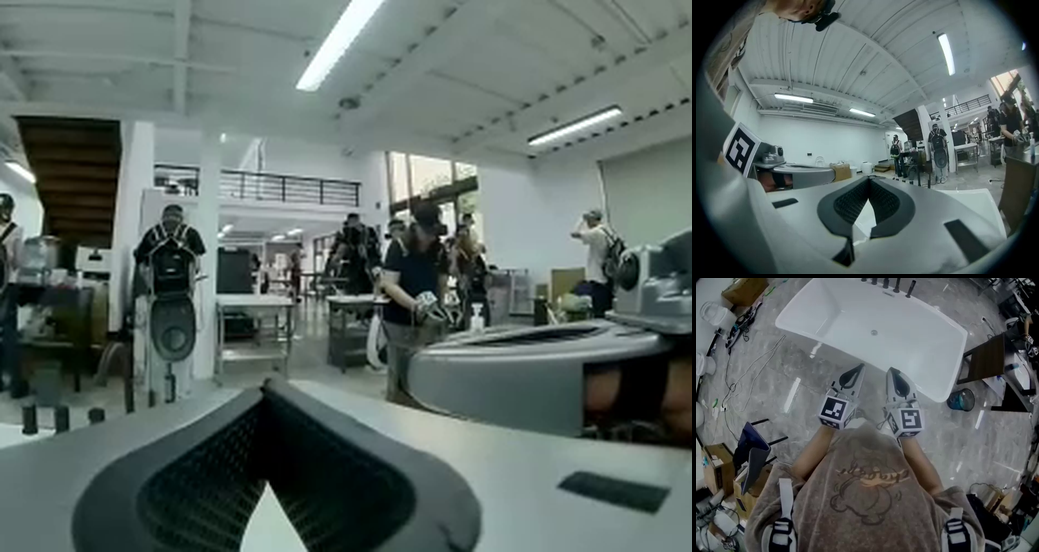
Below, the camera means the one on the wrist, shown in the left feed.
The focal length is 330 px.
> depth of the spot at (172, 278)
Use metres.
roughly 2.079m
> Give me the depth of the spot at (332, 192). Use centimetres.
roughly 509.8cm
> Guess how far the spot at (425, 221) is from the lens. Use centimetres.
roughly 213.4cm
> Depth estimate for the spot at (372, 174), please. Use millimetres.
roughly 5333mm
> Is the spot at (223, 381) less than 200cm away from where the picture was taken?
no
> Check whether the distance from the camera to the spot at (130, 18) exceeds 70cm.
yes
